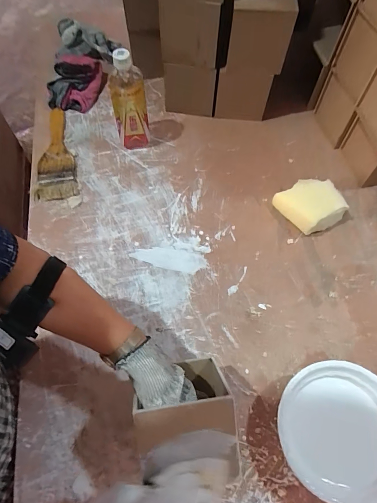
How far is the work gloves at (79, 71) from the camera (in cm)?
77.8
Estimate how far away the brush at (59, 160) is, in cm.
69.5
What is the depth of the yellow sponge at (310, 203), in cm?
60.9
